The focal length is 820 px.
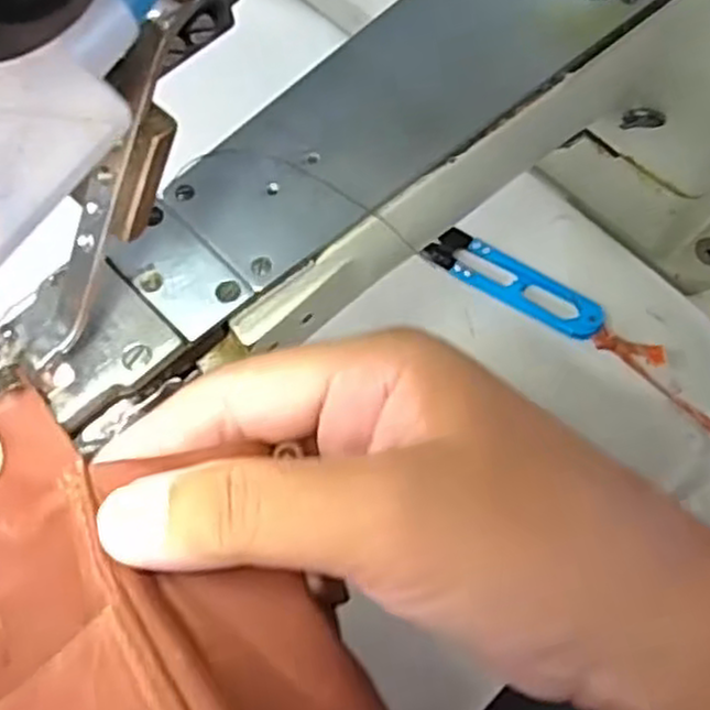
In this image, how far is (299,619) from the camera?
18.8 cm

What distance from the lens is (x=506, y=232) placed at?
0.369m

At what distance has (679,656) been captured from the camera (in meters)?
0.175

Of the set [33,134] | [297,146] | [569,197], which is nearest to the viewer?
[33,134]

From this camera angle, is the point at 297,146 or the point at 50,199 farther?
the point at 297,146

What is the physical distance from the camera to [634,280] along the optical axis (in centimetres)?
35.7

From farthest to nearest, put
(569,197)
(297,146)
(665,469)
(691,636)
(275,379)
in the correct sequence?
(569,197)
(665,469)
(297,146)
(275,379)
(691,636)

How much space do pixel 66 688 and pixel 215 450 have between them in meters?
0.059

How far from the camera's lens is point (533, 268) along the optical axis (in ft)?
1.182

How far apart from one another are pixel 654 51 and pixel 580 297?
0.119 m

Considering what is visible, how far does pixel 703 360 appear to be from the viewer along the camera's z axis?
337mm

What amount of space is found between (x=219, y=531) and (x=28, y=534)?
0.054 meters

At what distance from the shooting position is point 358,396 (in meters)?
0.198

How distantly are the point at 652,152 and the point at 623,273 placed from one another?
57 millimetres

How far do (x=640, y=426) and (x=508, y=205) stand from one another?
11.7cm

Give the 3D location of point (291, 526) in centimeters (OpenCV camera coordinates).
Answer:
(-1.3, 3.5, 17.0)

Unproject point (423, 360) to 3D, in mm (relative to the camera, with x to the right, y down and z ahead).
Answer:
(17, 1, 198)

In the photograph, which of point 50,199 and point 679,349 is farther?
point 679,349

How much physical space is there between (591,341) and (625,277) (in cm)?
3.9

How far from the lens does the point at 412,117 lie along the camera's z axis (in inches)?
9.37

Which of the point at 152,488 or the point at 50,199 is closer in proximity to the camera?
the point at 50,199

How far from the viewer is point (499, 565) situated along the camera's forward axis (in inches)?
6.63

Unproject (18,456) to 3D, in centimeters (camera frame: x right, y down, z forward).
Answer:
(-7.9, 2.3, 20.0)
